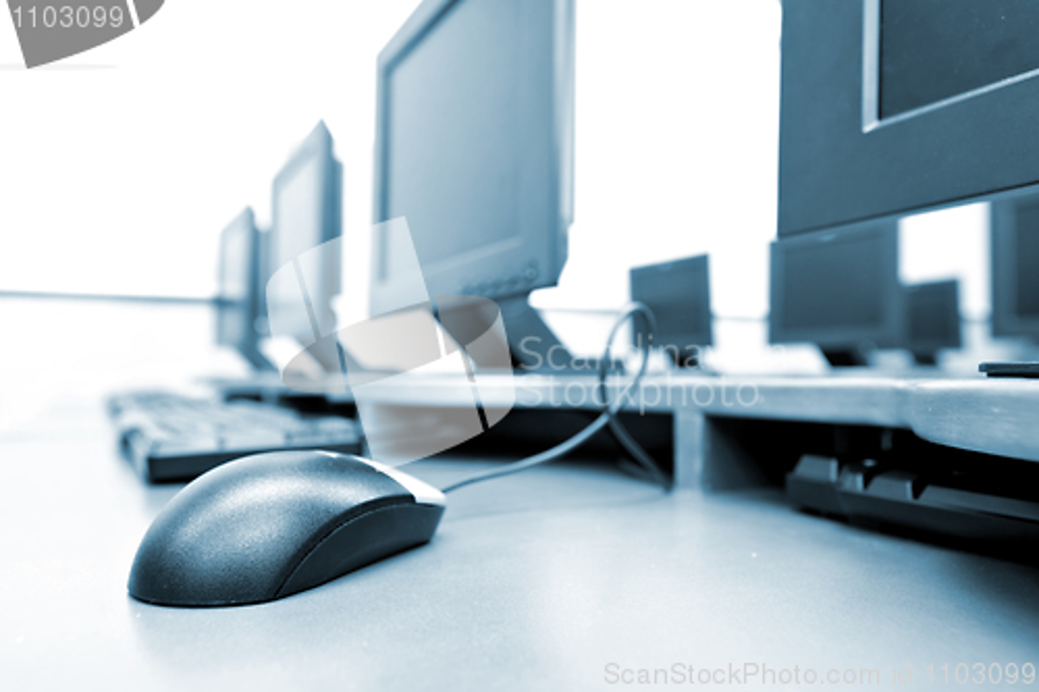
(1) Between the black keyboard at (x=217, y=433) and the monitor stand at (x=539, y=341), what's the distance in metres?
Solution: About 0.276 m.
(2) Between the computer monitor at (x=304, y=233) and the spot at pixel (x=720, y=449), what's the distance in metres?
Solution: About 0.608 m.
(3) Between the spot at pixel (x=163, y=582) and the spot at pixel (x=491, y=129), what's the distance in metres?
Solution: About 0.368 m.
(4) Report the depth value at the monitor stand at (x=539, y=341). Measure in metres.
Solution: About 0.640 m.
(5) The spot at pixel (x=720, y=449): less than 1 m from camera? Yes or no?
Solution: Yes.
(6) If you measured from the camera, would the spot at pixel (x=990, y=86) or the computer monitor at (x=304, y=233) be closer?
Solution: The spot at pixel (x=990, y=86).
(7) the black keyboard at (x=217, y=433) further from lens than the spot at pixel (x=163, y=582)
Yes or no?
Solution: Yes.
